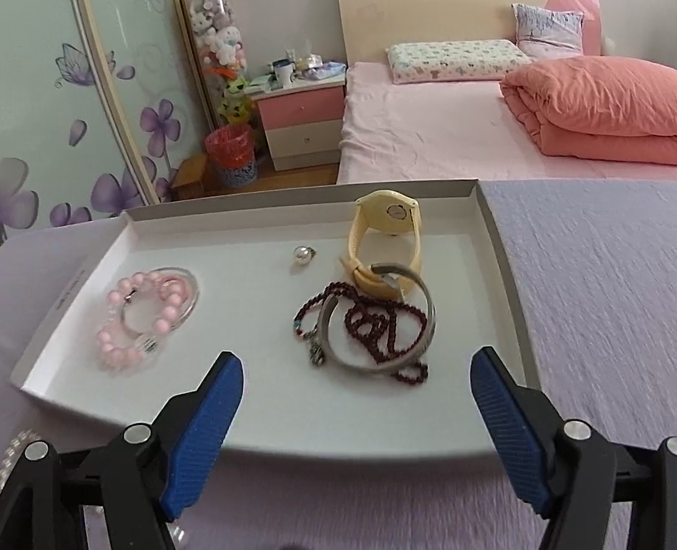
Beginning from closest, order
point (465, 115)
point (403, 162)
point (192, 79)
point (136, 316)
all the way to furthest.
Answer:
point (136, 316) < point (403, 162) < point (465, 115) < point (192, 79)

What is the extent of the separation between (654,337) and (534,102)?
3.600ft

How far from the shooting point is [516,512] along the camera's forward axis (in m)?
0.13

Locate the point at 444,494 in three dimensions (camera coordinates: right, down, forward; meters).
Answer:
(0.046, 0.100, 0.148)

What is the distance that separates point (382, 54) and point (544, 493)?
2074 mm

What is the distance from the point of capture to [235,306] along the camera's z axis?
0.843 feet

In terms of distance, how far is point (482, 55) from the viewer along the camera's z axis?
140.8 centimetres

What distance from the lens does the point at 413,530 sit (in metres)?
0.14

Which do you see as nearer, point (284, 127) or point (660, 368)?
point (660, 368)

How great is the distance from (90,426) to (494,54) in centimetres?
184.6

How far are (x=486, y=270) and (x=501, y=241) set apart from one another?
0.03 m

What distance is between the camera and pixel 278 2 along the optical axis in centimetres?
163.8

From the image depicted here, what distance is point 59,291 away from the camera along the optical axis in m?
0.31

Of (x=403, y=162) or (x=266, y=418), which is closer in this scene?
(x=266, y=418)

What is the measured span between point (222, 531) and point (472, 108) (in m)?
1.38

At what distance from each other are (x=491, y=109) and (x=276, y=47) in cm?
127.8

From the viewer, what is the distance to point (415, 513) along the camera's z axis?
144 millimetres

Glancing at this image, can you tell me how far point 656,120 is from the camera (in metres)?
0.71

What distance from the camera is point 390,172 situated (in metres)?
0.96

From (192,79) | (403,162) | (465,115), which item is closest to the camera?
(403,162)

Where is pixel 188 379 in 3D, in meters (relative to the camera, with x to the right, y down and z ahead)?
(-0.092, 0.065, 0.217)

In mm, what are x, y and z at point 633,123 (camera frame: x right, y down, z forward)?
(792, -399, 742)

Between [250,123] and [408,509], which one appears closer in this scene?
[408,509]
